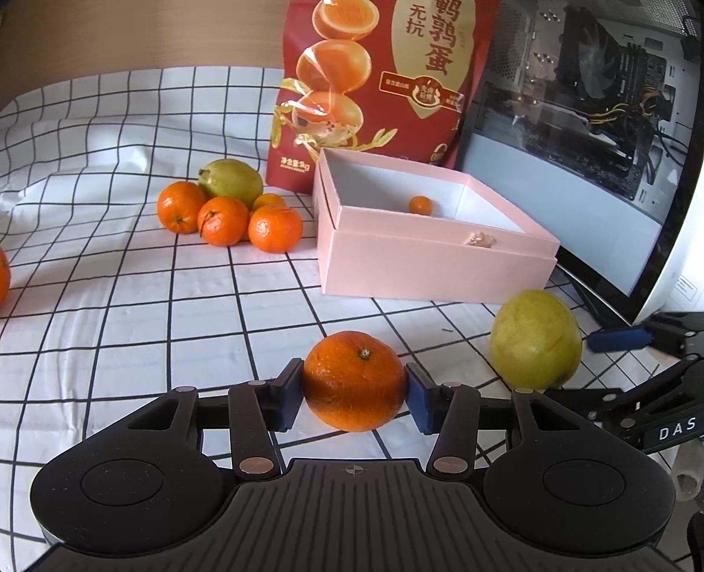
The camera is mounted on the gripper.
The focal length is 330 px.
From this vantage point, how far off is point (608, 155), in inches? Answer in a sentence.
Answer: Its depth is about 11.4 inches.
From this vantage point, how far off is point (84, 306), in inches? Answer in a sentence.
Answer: Its depth is about 6.8 inches.
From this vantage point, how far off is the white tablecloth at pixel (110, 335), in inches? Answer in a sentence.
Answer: Its depth is about 6.4 inches.
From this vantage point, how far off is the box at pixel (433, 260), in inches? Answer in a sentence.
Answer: Its depth is about 9.2 inches.
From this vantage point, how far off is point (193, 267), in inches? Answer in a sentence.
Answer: Its depth is about 9.3 inches.
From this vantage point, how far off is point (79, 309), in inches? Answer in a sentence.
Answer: Its depth is about 6.7 inches.
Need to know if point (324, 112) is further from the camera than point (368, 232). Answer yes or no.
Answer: Yes.
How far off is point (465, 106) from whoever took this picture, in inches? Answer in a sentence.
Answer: It's 14.7 inches away.
